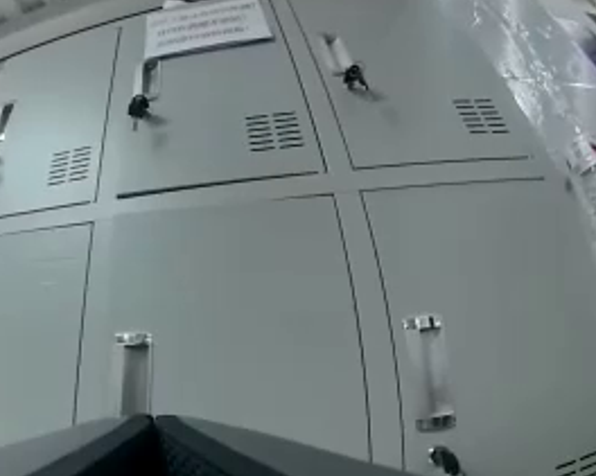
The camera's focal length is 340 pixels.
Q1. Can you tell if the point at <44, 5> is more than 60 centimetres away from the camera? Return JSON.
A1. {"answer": true}

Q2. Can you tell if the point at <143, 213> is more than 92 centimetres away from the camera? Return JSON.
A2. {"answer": false}

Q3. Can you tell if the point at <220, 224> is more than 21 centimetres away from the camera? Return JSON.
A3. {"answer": true}

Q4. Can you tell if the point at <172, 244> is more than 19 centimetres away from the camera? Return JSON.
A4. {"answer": true}

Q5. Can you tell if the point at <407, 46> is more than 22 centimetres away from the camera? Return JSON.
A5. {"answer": true}

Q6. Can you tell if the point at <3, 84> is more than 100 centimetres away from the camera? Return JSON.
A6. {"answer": false}

